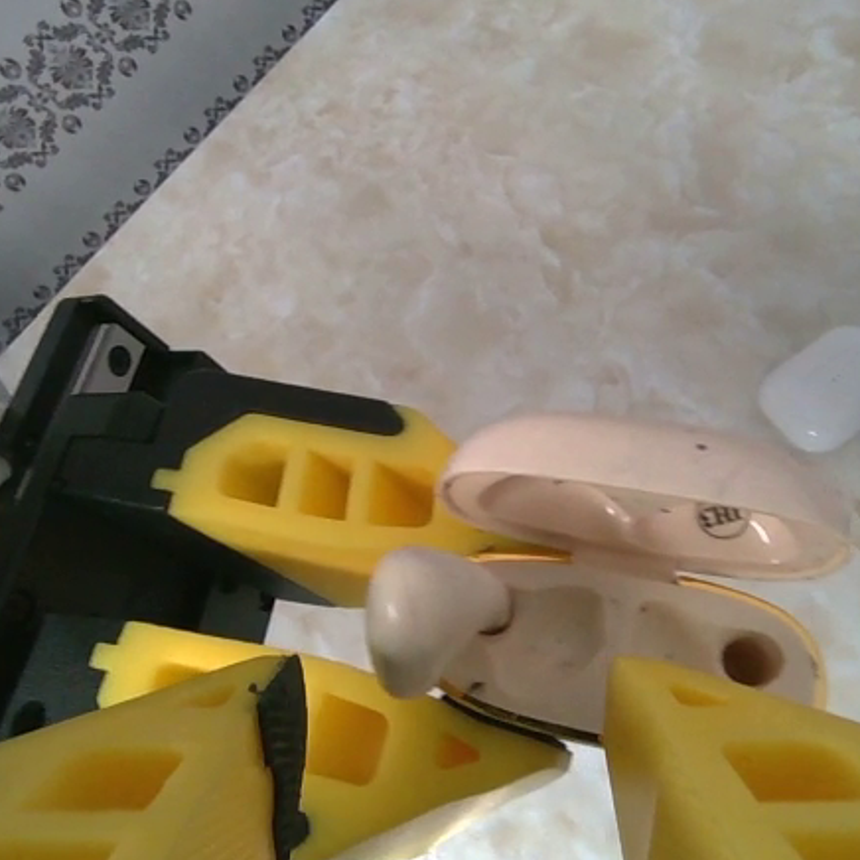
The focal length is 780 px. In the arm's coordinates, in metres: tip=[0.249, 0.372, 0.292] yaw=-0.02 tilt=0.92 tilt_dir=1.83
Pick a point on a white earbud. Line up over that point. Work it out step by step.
White earbud: at (432, 598)
Spot straight below the gripper: (478, 698)
Error right in the image ≈ -0.001 m
Error up in the image ≈ 0.011 m
Image right, in the arm's axes = (cos(yaw), sin(yaw)) = (cos(-0.02), sin(-0.02)) = (1.000, -0.020)
Image up, in the arm's axes = (-sin(yaw), cos(yaw)) = (0.020, 1.000)
Move = error right × image right + error up × image up = -0.001 × (1.000, -0.020) + 0.011 × (0.020, 1.000) = (-0.001, 0.011) m
Target = tip + move = (0.249, 0.372) + (-0.001, 0.011) = (0.248, 0.383) m
Distance to move = √((-0.001)² + 0.011²) = 0.011 m
Lined up before moving (within 0.02 m)? 0.011 < 0.02, so yes
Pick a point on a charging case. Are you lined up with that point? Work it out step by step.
Charging case: at (634, 509)
Spot straight below the gripper: (478, 698)
Error right in the image ≈ 0.023 m
Error up in the image ≈ 0.022 m
Image right, in the arm's axes = (cos(yaw), sin(yaw)) = (cos(-0.02), sin(-0.02)) = (1.000, -0.020)
Image up, in the arm's axes = (-sin(yaw), cos(yaw)) = (0.020, 1.000)
Move = error right × image right + error up × image up = 0.023 × (1.000, -0.020) + 0.022 × (0.020, 1.000) = (0.023, 0.022) m
Target = tip + move = (0.249, 0.372) + (0.023, 0.022) = (0.272, 0.394) m
Distance to move = √(0.023² + 0.022²) = 0.032 m
Lined up (within 0.02 m)? 0.032 ≥ 0.02, so no
